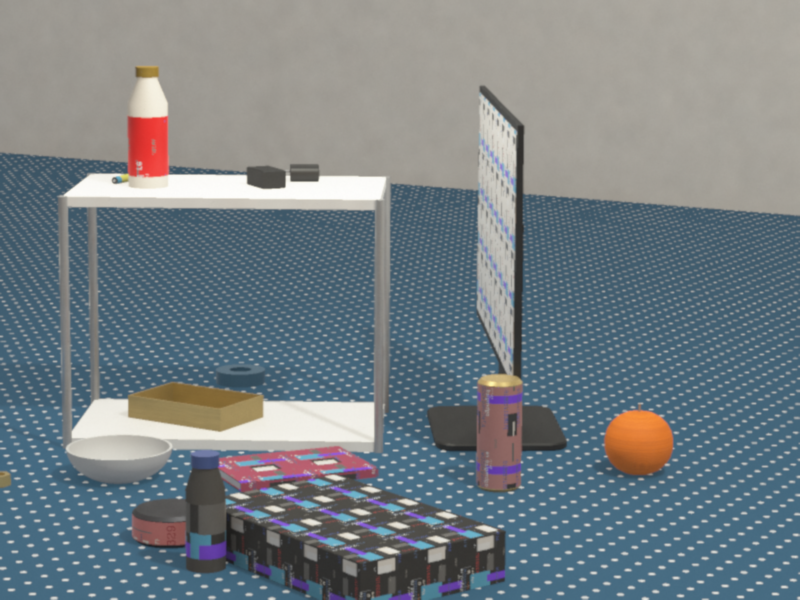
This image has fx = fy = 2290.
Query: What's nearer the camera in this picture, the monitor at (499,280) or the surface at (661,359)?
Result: the monitor at (499,280)
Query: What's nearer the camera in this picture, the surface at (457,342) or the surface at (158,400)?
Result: the surface at (158,400)
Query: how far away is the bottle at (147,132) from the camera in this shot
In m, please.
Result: 2.93 metres
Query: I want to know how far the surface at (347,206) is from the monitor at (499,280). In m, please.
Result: 0.22 metres
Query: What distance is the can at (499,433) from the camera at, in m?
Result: 2.71 metres
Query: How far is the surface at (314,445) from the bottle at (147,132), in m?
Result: 0.45 metres
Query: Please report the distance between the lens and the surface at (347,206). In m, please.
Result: 2.86 metres
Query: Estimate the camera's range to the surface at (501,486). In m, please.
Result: 2.72 metres
